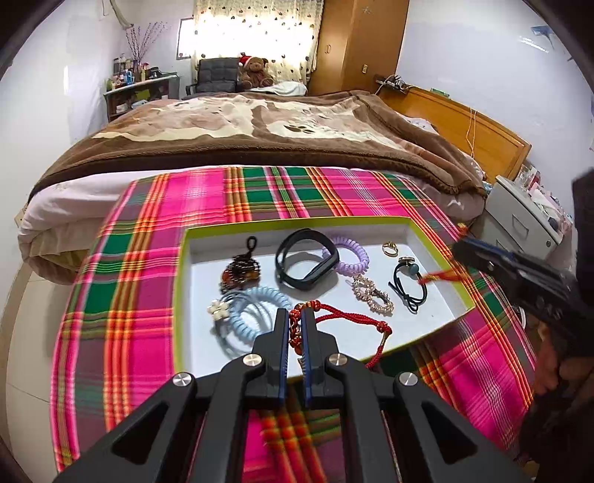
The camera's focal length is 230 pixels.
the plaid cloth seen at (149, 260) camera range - 21.2 centimeters
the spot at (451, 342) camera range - 18.9 centimeters
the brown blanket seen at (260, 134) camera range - 67.0 centimeters
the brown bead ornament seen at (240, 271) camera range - 19.9 centimeters
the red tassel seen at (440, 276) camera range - 23.5 centimeters
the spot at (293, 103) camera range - 129.9 centimeters
